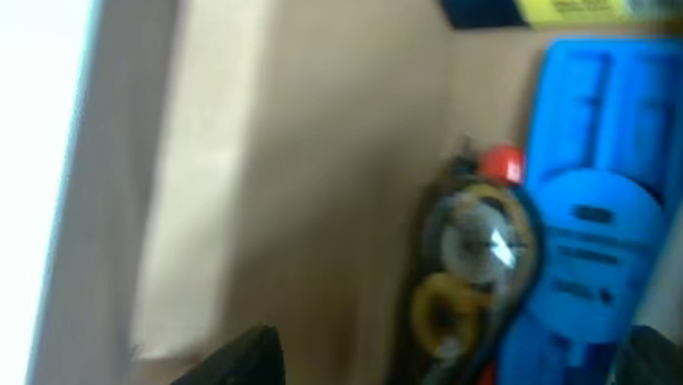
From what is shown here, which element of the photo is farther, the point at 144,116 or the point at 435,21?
the point at 144,116

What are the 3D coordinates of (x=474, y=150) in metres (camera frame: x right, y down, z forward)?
(0.054, -0.017, 0.239)

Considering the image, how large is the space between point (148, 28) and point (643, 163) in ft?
1.060

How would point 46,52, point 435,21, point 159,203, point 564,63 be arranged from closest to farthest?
point 564,63 < point 435,21 < point 159,203 < point 46,52

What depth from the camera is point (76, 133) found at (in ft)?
1.435

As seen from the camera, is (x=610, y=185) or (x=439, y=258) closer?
(x=610, y=185)

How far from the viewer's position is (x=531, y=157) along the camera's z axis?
0.196 m

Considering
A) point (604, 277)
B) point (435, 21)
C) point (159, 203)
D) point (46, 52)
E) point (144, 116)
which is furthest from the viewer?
point (46, 52)

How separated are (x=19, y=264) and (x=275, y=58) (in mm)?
321

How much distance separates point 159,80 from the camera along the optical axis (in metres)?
0.383

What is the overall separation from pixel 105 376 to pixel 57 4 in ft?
0.779

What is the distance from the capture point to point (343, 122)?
0.668 feet

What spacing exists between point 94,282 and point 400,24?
278 millimetres

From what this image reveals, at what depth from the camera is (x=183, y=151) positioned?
1.001 feet

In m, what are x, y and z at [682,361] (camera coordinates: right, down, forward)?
(0.045, 0.023, 0.074)

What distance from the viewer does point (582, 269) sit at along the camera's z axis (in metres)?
0.178

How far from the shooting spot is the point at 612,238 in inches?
6.81

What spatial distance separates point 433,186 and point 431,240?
0.041m

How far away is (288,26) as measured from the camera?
0.595 ft

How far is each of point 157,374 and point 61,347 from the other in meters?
0.104

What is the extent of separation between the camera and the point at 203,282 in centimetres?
30.9

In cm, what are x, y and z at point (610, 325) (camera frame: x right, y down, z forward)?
(8.1, 4.0, 17.3)

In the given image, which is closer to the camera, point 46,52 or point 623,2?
point 623,2
